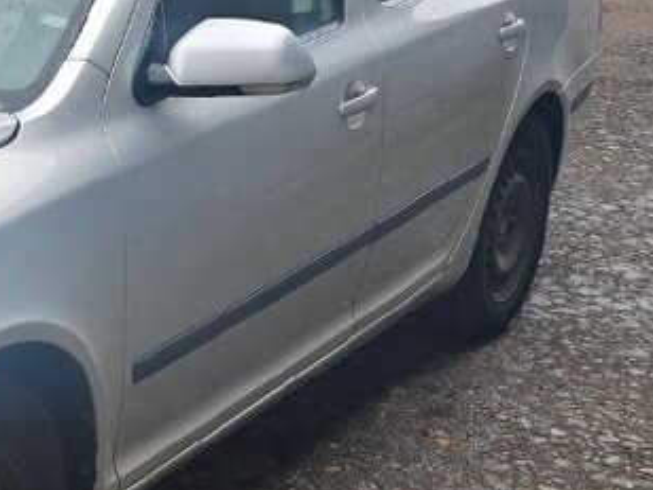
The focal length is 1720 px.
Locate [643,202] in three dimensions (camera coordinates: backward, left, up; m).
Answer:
(-7.15, -1.20, 0.16)

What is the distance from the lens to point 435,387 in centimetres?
505

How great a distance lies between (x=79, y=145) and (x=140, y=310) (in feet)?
1.18

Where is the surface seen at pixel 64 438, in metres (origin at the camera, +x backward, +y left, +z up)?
(-3.14, 0.48, -0.36)

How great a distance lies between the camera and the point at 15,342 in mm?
2805

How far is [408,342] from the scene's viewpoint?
5.39 meters

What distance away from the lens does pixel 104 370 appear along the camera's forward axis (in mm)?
3119

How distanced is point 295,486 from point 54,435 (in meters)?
1.32

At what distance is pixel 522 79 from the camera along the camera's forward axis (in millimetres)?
5068

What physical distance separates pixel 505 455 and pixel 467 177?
2.49 feet

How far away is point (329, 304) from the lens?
4123mm

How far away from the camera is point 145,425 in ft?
11.0

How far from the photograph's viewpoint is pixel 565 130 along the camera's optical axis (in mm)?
5642

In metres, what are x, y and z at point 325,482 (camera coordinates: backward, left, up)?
(-4.32, 0.01, -0.59)

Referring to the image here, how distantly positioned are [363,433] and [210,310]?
1.26 m

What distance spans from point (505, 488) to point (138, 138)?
1.65 m

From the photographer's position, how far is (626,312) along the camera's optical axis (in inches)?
230
